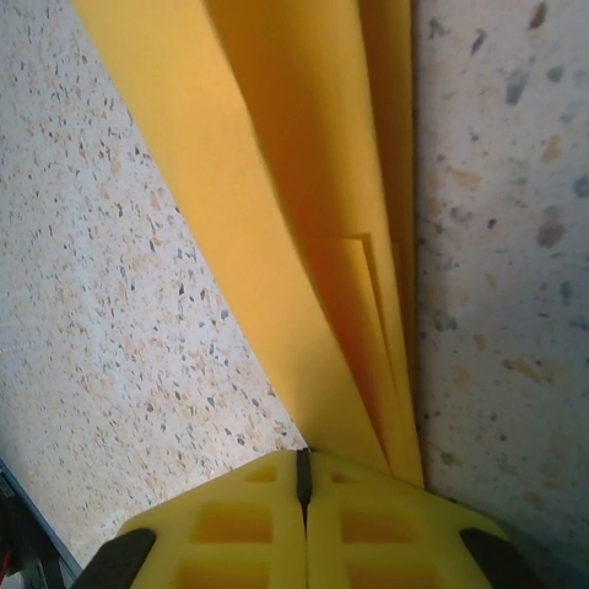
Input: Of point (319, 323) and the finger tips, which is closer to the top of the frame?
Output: Point (319, 323)
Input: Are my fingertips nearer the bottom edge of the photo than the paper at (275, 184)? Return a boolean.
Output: True
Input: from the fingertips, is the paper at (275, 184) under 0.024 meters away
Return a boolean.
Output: False
